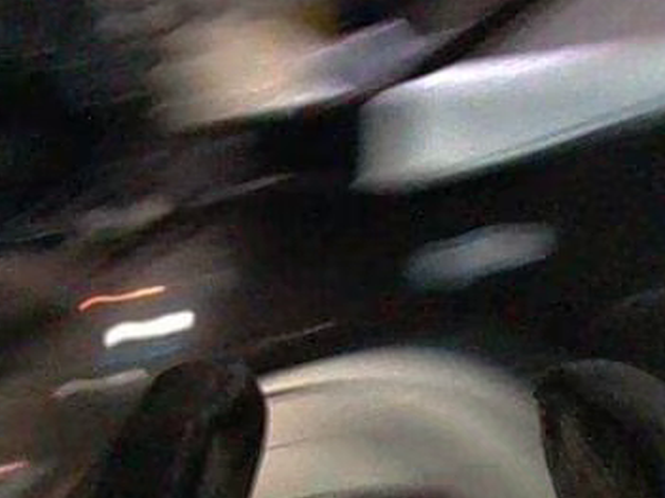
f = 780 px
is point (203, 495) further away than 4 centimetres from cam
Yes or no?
Yes.
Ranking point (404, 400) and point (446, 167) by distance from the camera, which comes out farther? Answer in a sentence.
I think point (404, 400).
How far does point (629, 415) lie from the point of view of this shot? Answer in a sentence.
I'd say 7.8 centimetres.
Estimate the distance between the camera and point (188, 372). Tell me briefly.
About 9.1 centimetres.
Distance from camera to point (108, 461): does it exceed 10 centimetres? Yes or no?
No.
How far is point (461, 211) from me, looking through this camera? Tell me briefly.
Depth: 32.7 centimetres.
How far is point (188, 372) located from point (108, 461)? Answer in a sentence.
They're about 1.9 centimetres apart.
